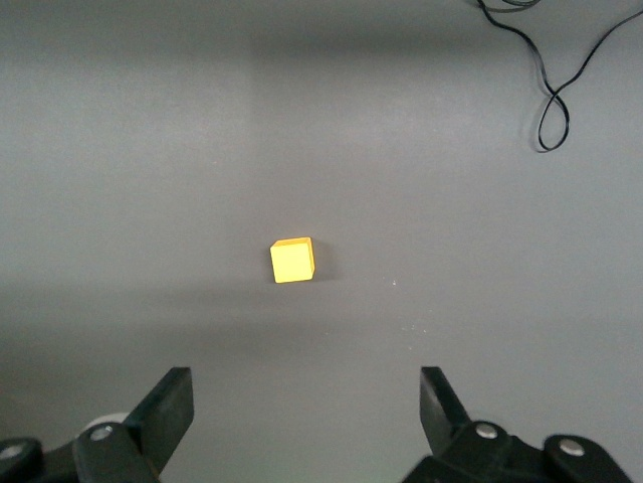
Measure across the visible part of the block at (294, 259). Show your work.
Physical size ≈ 5.3 cm
Endpoints: (272, 262), (312, 257)
Apparent size = √((312 - 272)² + (262 - 257)²) = 40 px
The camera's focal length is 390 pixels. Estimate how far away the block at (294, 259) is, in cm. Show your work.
Distance = focal length × physical size / apparent size = 390 × 5.3 / 40 = 51.7 cm
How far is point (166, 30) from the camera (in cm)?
52.1
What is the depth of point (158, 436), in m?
0.122
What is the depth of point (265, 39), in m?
0.518
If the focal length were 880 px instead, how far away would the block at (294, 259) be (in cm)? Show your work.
Distance = focal length × physical size / apparent size = 880 × 5.3 / 40 = 116.6 cm
